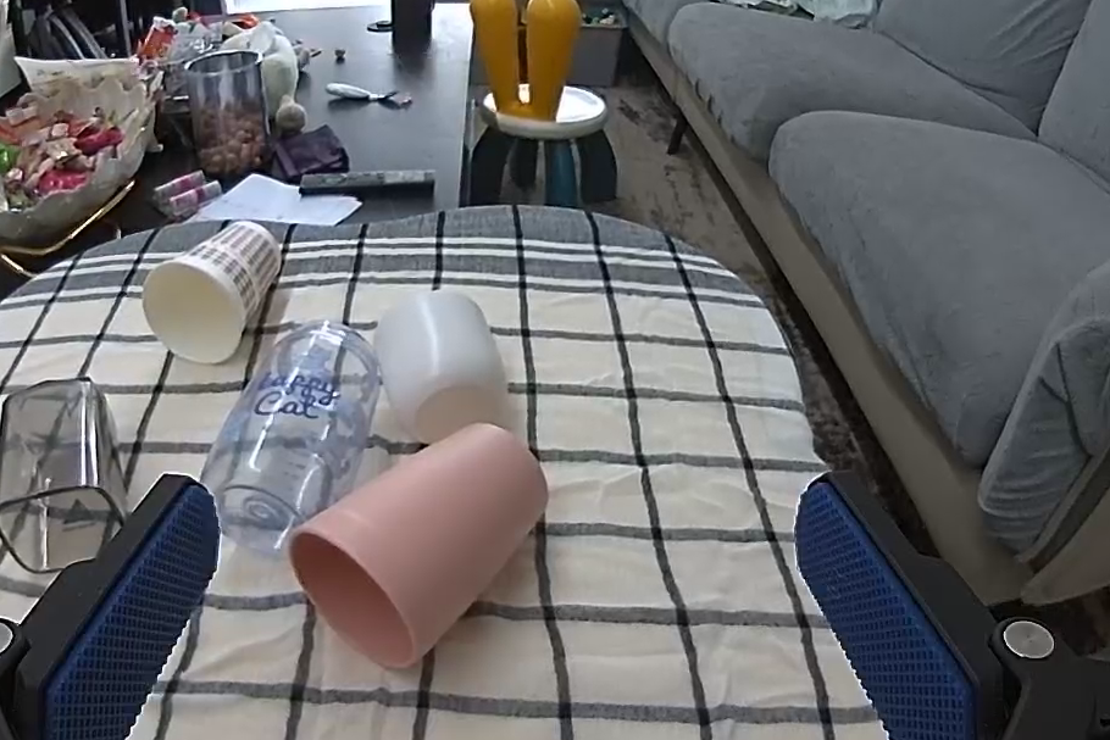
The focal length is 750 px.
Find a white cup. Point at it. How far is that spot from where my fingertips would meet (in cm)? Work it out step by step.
Where the fingertips would meet: at (512, 480), depth ≈ 12.9 cm
White cup: at (444, 378), depth ≈ 39.5 cm
Ahead = object depth - fingertip depth = 39.5 - 12.9 = 26.6 cm
Right of the fingertips ≈ -3.4 cm
Down from the fingertips ≈ 1.9 cm
Straight-line distance = √(ahead² + right² + down²) = √(26.6² + (-3.4)² + 1.9²) = 26.9 cm
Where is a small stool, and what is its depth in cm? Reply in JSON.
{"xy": [566, 135], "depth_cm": 152.8}
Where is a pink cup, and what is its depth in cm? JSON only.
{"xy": [397, 560], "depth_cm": 27.9}
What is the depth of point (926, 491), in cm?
76.3
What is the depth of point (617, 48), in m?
2.42
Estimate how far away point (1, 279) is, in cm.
70.7
